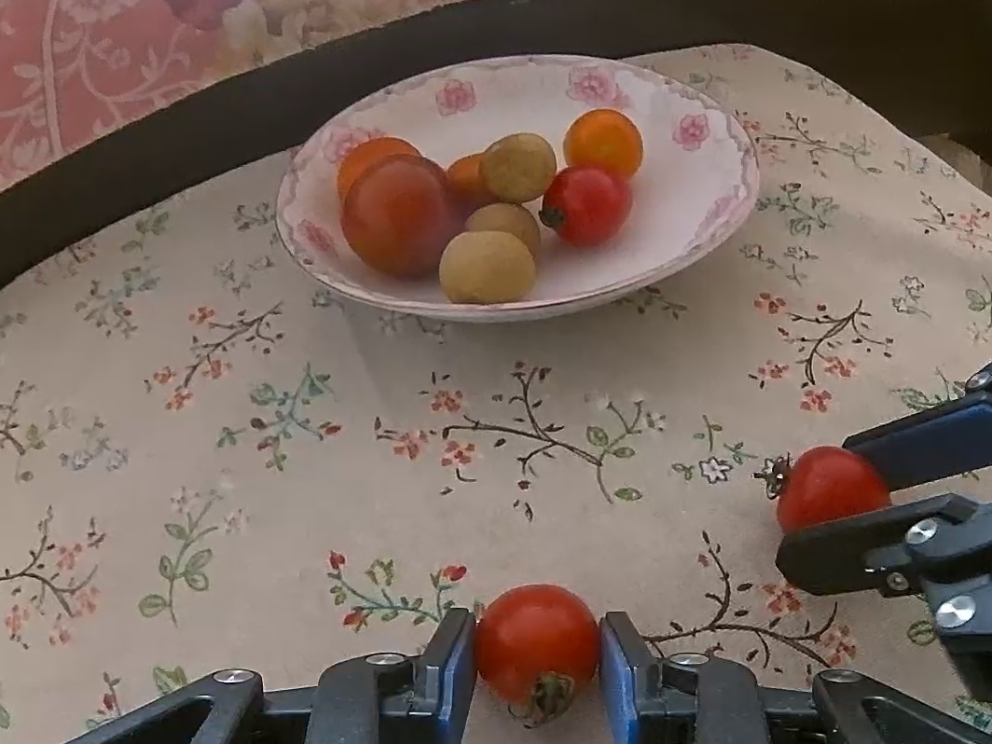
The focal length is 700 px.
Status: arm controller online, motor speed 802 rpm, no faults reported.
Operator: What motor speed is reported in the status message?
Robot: 802 rpm
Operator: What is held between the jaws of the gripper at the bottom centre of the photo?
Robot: A red tomato
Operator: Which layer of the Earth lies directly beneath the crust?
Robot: The mantle lies directly beneath the Earth's crust.
Operator: Estimate how far the red cherry tomato at (535, 645) lies from the white floral bowl at (717, 212) in the physical scene.
Robot: 16.7 cm
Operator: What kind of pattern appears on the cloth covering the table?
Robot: Floral sprigs with leaves
Operator: Would you mind estimating how wide the red cherry tomato at (535, 645) is?
Robot: 2.7 cm
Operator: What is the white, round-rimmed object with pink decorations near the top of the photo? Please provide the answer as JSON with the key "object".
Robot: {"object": "bowl"}
